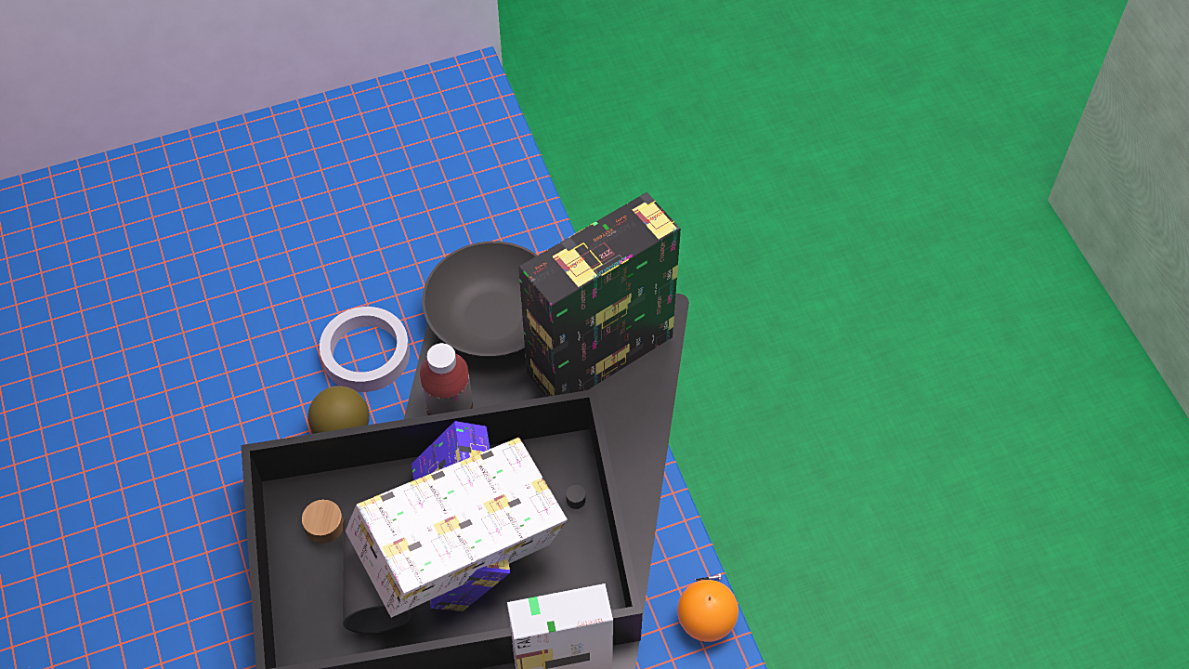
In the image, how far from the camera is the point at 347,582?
1584mm

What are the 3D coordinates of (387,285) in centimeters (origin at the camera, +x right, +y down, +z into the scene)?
(-24.4, -5.8, 184.6)

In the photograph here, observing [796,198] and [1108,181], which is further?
[796,198]

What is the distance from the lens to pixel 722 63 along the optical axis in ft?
10.581

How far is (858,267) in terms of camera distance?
9.695 feet

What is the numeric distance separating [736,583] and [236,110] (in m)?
1.173

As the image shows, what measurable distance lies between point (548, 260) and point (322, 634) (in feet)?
1.475

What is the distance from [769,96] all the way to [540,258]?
167.9 centimetres

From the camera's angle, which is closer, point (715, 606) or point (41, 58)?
point (715, 606)

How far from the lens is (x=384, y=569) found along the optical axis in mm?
1499

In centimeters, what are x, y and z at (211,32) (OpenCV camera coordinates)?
(-45.4, -35.9, 185.4)

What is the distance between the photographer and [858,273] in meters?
2.947

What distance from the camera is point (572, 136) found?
10.251 ft

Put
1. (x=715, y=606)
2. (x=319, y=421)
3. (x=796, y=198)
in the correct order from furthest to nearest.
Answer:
(x=796, y=198), (x=319, y=421), (x=715, y=606)

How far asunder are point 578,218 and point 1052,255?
90.6 cm

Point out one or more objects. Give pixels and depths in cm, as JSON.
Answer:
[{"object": "bottle", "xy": [445, 381], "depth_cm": 167.0}, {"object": "cylinder", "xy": [322, 521], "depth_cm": 165.7}]

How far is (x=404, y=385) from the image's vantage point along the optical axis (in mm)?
1774

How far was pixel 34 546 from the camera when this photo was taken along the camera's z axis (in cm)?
166.9
